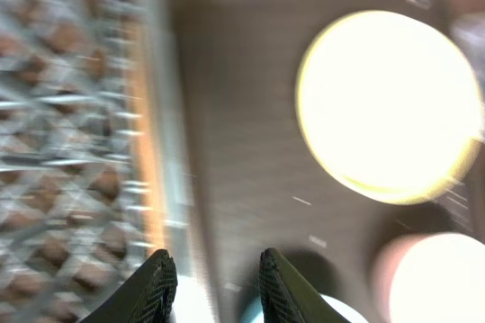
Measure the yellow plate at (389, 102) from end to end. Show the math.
Real span ≈ 19.2 cm
Edge pixels: (349, 187), (429, 26)
Span in pixels = √((429 - 349)² + (187 - 26)²) = 180 px
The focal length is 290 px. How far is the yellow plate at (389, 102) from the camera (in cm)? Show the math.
Depth = focal length · real span / span in pixels = 290 · 19.2 / 180 = 30.9 cm
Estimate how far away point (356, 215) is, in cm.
29.5
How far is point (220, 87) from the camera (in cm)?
28.2
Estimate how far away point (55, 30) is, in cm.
25.3
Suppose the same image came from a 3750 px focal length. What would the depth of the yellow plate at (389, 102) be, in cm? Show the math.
Depth = focal length · real span / span in pixels = 3750 · 19.2 / 180 = 400.0 cm
